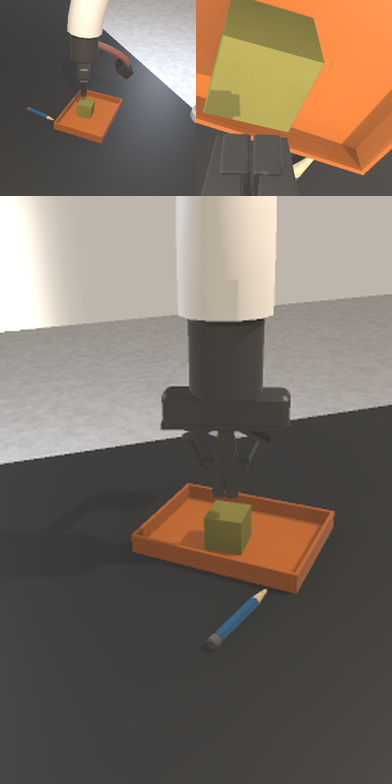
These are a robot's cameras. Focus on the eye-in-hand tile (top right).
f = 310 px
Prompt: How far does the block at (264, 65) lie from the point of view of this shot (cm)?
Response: 10.9 cm.

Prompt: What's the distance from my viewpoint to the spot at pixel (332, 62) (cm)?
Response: 15.4 cm.

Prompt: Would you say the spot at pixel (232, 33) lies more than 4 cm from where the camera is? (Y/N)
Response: Y.

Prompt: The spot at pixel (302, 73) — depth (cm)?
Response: 11.2 cm.

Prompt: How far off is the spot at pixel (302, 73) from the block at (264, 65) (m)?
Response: 0.014 m.

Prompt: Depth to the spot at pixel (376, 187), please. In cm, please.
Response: 22.8 cm.

